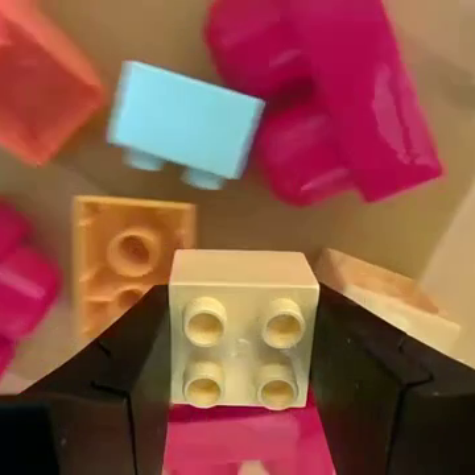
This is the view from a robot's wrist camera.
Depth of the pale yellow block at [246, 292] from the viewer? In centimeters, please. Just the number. 8.9
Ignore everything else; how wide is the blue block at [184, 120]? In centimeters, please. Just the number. 1.9
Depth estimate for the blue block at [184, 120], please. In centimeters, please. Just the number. 9.9
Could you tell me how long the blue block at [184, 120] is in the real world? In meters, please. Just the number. 0.032
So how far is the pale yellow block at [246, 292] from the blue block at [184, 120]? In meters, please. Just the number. 0.041
